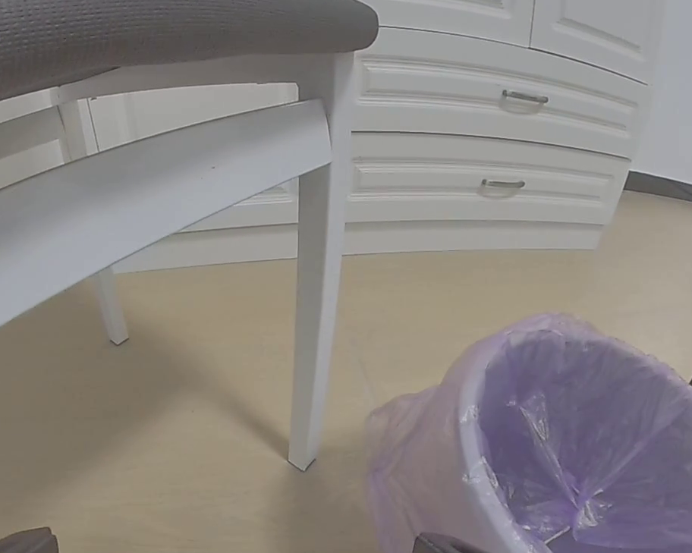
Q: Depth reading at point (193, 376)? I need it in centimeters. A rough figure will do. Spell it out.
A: Fifty-three centimetres
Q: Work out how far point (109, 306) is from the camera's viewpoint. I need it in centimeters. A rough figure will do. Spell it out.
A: Fifty-three centimetres
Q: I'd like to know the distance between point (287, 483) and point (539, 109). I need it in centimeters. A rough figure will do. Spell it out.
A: Eighty-three centimetres
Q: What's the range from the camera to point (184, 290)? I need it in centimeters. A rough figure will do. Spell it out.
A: Seventy-one centimetres
